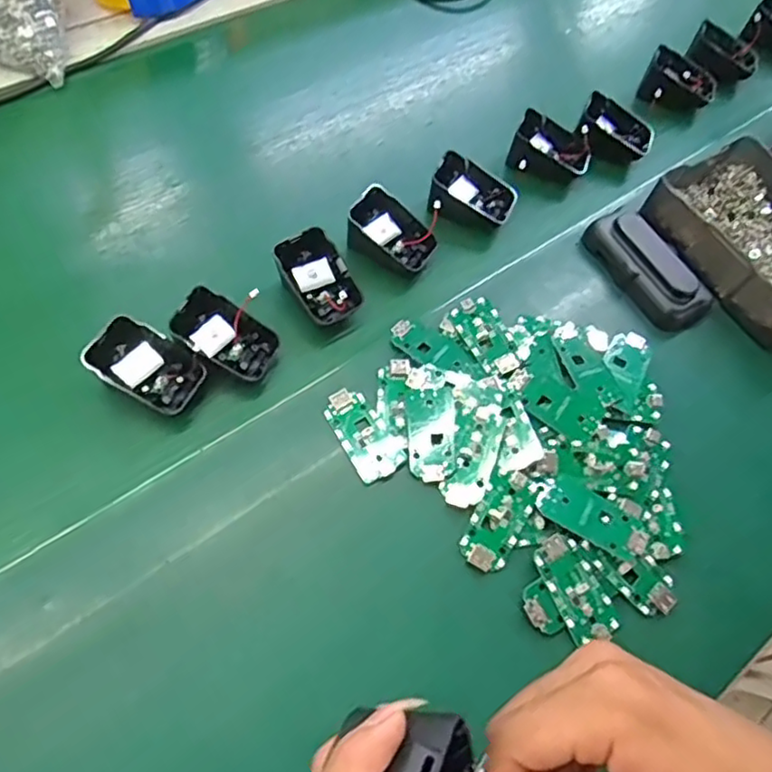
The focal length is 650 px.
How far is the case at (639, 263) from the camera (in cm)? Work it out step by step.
Edge pixels: (598, 219), (696, 322)
Actual size ≈ 11.1 cm
Size in pixels = √((696 - 598)² + (322 - 219)²) = 142 px
Distance from the camera = focal length × actual size / size in pixels = 650 × 11.1 / 142 = 50.8 cm
